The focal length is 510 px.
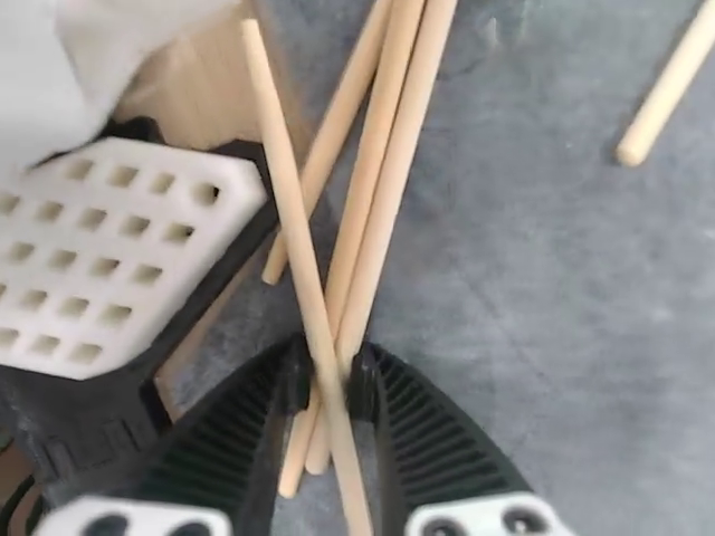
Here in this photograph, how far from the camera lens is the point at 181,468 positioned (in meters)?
0.084

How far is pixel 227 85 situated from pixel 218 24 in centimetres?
1.3

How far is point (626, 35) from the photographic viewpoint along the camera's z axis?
0.104 m

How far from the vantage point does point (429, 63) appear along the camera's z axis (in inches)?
4.21

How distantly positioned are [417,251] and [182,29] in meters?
0.072

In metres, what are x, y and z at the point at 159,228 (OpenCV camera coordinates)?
(-0.042, -0.007, 0.111)

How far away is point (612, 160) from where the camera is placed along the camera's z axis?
109mm

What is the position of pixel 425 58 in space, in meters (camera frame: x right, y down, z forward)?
(0.015, -0.043, 0.107)

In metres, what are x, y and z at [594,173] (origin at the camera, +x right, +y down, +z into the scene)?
(0.052, -0.019, 0.110)

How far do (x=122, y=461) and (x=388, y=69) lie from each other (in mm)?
111

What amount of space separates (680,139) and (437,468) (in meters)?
0.084

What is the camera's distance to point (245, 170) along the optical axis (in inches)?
4.38

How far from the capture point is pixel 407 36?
0.106m

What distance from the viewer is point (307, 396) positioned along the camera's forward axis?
0.118m

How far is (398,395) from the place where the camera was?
0.106 metres

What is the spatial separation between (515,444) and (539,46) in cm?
9.1

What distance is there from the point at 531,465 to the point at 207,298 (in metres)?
0.088

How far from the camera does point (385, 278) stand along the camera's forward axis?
0.394ft
